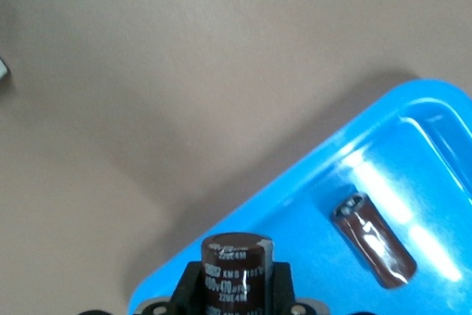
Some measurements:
### Which way should the wrist camera pan, right or left, to bring the dark brown capacitor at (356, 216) to the middle of the image?
right

### If the camera pans left, will the dark brown capacitor drift toward the middle of the frame?
no

